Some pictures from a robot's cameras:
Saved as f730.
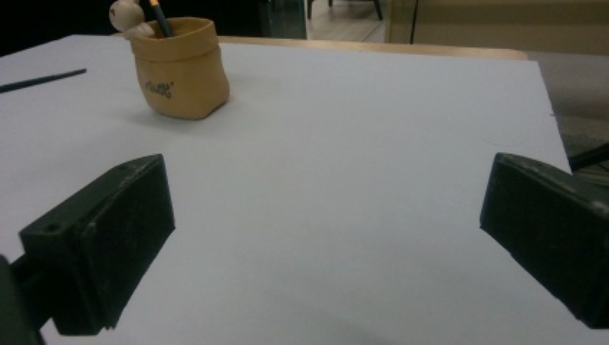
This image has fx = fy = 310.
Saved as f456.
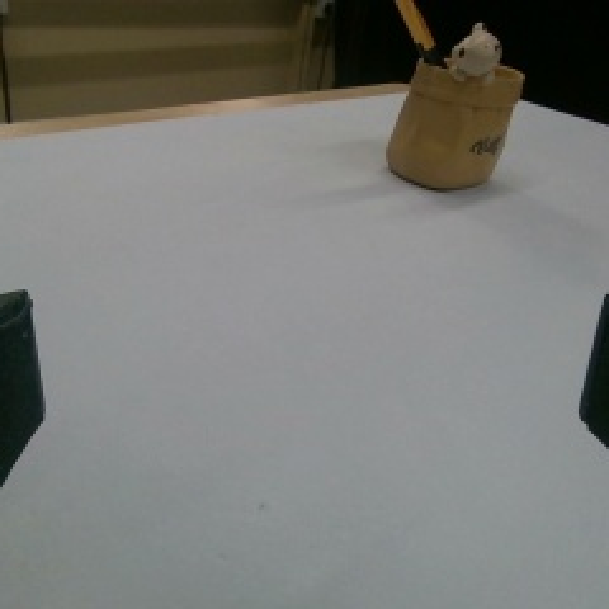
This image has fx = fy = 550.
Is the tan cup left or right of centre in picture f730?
left
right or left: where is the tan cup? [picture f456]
right
